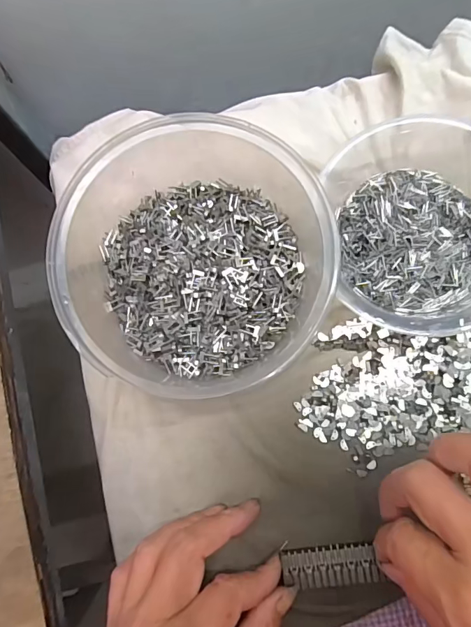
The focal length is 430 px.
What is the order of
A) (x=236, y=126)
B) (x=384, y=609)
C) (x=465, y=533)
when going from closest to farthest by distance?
(x=465, y=533) → (x=236, y=126) → (x=384, y=609)

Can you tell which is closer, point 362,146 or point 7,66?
point 362,146

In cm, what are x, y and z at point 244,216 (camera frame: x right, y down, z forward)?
(0.5, -5.5, 24.3)

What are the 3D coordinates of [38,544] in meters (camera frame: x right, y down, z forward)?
(-0.108, 0.127, 0.236)

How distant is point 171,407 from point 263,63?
39.3 cm

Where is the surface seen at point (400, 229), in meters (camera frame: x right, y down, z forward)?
(0.100, -0.051, 0.261)

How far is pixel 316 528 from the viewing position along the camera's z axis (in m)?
0.252

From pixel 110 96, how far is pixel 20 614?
0.409 meters

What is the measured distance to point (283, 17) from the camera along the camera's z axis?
0.446 meters

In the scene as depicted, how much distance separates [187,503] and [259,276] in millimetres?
141

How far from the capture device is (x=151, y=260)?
234 millimetres

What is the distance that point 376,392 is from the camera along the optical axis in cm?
25.5

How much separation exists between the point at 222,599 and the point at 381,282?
18.8 cm

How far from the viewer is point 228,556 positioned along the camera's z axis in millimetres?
247

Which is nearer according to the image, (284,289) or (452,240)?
(284,289)

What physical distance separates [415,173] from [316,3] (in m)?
0.295

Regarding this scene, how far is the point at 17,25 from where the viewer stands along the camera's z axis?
1.074ft

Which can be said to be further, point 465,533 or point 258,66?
point 258,66

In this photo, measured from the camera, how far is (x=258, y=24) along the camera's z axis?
444 mm

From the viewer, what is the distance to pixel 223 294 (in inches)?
8.59

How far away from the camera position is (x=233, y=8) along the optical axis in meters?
0.428

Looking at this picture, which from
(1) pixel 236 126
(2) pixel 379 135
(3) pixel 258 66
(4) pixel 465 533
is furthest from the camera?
(3) pixel 258 66

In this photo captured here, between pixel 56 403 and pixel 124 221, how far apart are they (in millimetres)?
159
